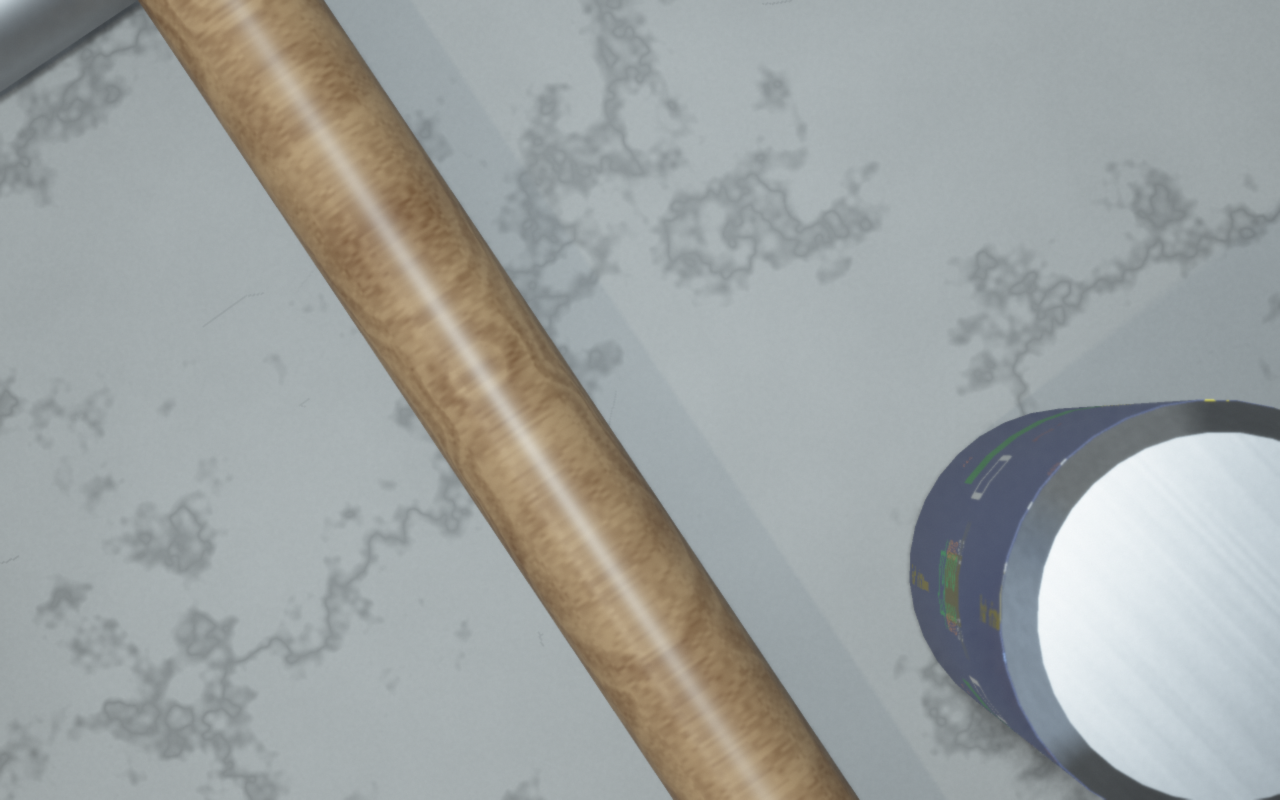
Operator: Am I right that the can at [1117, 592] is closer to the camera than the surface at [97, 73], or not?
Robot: Yes.
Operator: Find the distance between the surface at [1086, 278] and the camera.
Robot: Approx. 50.1 centimetres.
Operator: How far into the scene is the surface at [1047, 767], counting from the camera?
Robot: Approx. 50.0 centimetres.
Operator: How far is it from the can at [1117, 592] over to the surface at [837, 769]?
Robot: Approx. 12.7 centimetres.
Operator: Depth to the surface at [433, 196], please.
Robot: Approx. 48.1 centimetres.
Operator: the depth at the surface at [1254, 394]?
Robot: Approx. 50.1 centimetres.
